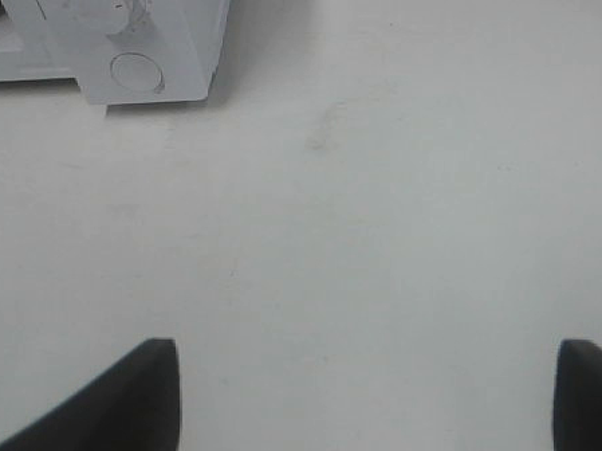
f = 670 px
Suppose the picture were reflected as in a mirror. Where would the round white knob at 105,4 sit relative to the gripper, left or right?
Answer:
right
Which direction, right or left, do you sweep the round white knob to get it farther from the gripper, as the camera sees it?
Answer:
left
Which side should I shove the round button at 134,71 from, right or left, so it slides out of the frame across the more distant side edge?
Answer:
left
